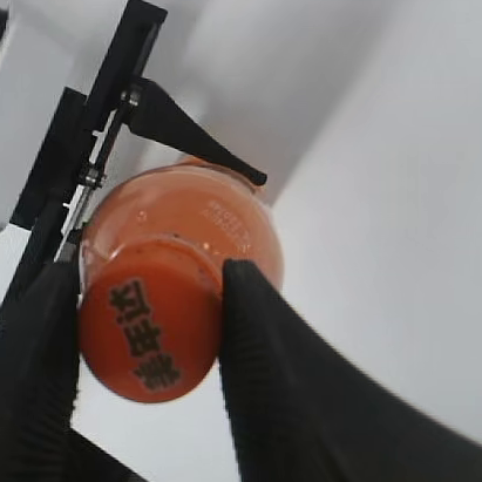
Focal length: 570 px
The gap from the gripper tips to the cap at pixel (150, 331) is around 1 cm.
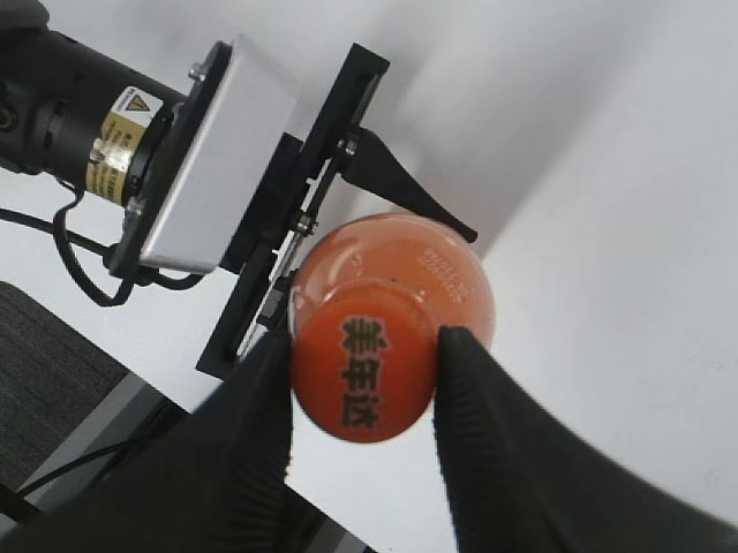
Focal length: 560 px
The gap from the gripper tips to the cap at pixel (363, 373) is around 1 cm.
